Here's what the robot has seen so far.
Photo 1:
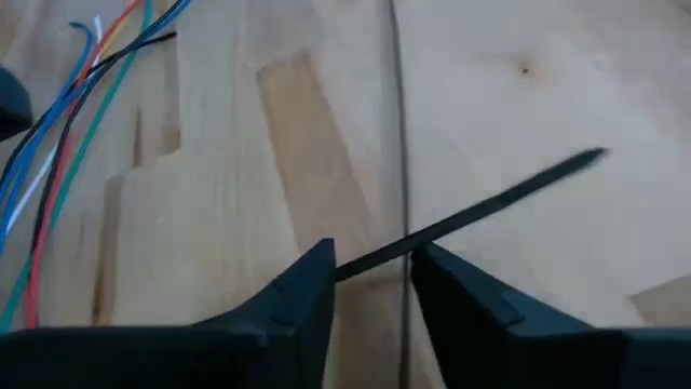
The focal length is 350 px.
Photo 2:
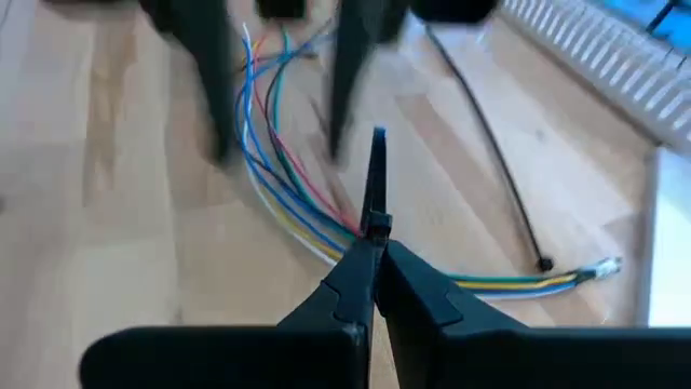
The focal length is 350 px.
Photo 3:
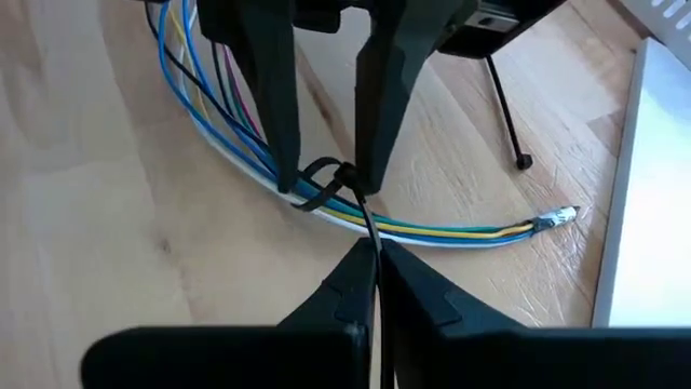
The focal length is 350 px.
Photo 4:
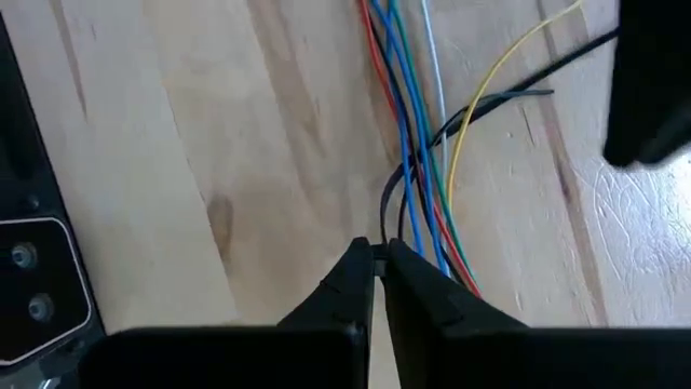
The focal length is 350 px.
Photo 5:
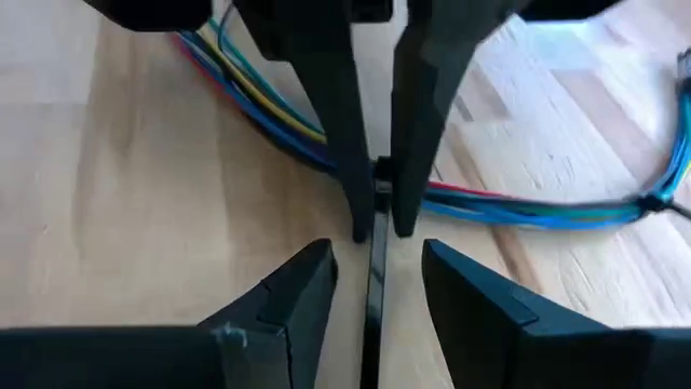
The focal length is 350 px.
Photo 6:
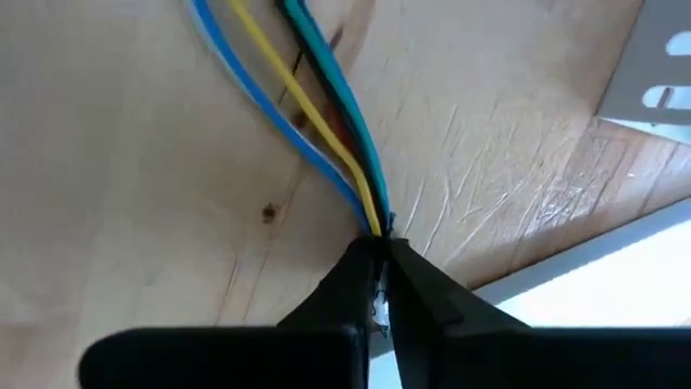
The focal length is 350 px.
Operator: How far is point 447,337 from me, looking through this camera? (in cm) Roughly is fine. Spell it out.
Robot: five centimetres
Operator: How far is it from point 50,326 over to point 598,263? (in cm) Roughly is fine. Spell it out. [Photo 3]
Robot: twenty-five centimetres
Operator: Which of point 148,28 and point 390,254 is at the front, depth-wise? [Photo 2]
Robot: point 390,254
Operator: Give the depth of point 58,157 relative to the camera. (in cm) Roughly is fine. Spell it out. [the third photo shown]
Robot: fifteen centimetres
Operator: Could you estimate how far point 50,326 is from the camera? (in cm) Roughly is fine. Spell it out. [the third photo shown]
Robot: twelve centimetres
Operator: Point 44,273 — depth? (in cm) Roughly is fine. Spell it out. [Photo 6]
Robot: nine centimetres
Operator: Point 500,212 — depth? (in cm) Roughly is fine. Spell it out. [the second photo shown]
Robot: twenty-three centimetres
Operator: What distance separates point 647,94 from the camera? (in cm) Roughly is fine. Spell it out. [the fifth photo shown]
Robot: nineteen centimetres
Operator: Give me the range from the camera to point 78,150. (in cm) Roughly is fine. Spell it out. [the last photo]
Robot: eight centimetres
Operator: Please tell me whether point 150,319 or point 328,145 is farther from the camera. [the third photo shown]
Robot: point 328,145
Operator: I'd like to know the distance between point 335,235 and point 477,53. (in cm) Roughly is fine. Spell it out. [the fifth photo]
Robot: thirteen centimetres
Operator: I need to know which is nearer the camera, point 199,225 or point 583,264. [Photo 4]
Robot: point 199,225
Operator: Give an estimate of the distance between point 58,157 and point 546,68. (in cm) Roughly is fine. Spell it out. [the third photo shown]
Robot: thirty centimetres
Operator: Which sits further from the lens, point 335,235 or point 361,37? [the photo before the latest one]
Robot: point 361,37
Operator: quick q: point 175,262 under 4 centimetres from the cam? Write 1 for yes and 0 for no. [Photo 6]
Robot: 0
